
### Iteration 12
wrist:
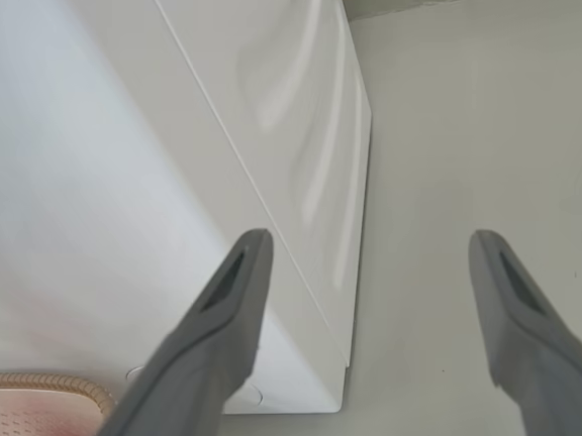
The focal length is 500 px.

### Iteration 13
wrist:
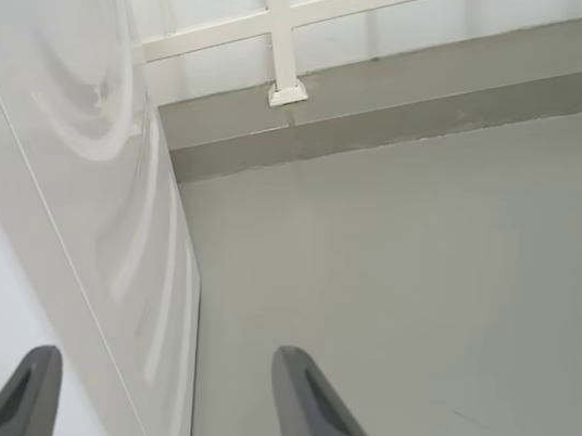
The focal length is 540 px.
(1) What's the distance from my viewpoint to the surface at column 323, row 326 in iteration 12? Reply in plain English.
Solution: Maybe 38.6 cm.
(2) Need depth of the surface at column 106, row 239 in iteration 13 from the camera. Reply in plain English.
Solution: Roughly 35.2 cm.
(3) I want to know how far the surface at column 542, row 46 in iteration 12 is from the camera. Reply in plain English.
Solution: 64.9 cm from the camera.
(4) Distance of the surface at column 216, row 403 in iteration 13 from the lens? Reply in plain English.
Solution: 57.0 cm.
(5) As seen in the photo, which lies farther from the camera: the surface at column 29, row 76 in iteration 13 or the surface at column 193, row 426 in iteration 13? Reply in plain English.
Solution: That's the surface at column 193, row 426 in iteration 13.
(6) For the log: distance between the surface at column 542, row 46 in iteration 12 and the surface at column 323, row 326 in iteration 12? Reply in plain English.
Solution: approx 53.6 cm
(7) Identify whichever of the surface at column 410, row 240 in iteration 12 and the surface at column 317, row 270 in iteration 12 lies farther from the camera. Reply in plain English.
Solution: The surface at column 410, row 240 in iteration 12 is further.
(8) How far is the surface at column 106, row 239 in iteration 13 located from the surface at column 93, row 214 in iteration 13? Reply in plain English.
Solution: The distance is about 2.7 cm.
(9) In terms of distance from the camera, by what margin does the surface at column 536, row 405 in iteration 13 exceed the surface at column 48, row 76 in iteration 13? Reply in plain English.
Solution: Around 24.9 cm deeper.
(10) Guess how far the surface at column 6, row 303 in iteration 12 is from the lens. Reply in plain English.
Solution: It's roughly 33.7 cm from the lens.
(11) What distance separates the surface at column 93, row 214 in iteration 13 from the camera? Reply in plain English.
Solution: The surface at column 93, row 214 in iteration 13 sits about 33.3 cm away.
